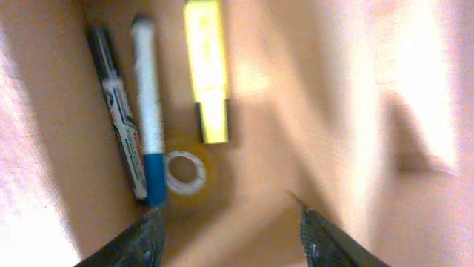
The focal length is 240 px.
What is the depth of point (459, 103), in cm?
26.4
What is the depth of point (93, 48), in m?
0.185
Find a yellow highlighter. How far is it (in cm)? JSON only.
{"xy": [204, 35], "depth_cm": 19.8}
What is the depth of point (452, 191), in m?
0.279
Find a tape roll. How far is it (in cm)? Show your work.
Pixel: (189, 193)
Edge pixels: (188, 140), (194, 209)
Size in pixels = √((194 - 188)² + (209 - 140)²) = 69 px
Real size ≈ 6.5 cm
Distance from the camera = focal length · real size / size in pixels = 240 · 6.5 / 69 = 22.6 cm
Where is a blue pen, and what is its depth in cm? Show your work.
Pixel: (142, 26)
Edge pixels: (139, 112), (160, 110)
Size in pixels = √((160 - 139)² + (112 - 110)²) = 21 px
Real size ≈ 1.6 cm
Distance from the camera = focal length · real size / size in pixels = 240 · 1.6 / 21 = 18.3 cm
